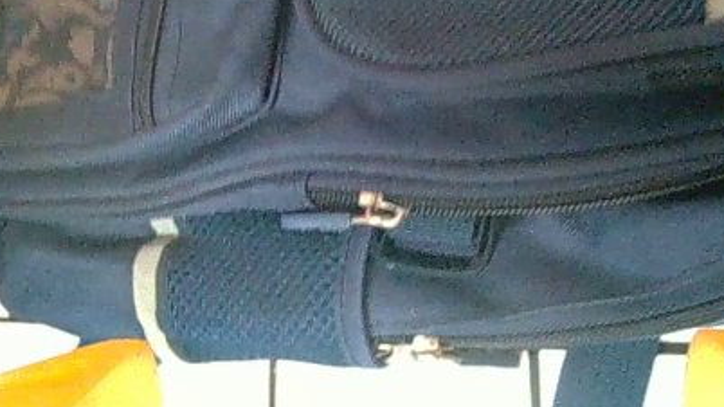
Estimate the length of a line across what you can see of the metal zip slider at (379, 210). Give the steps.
Actual size ≈ 1.2 cm
Endpoints: (361, 207), (405, 215)
Size in the image = sqrt((405 - 361)^2 + (215 - 207)^2) = 45 px
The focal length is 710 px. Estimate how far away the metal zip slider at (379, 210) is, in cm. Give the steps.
Depth = focal length * actual size / size in the image = 710 * 1.2 / 45 = 18.9 cm
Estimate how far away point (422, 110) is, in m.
0.17
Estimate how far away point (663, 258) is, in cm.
15.4
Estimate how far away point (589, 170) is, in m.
0.15
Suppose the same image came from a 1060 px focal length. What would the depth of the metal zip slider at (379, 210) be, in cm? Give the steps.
Depth = focal length * actual size / size in the image = 1060 * 1.2 / 45 = 28.3 cm
